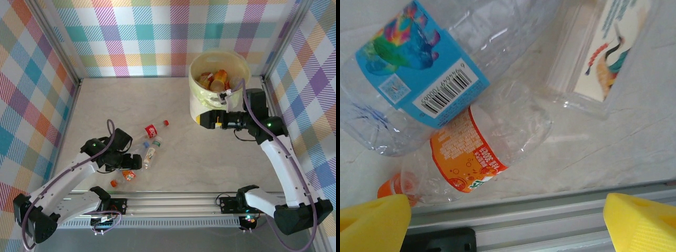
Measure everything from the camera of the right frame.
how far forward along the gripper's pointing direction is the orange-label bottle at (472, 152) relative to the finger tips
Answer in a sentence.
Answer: That'd be 5.1 cm.
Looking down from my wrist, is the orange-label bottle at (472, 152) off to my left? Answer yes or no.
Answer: Yes.
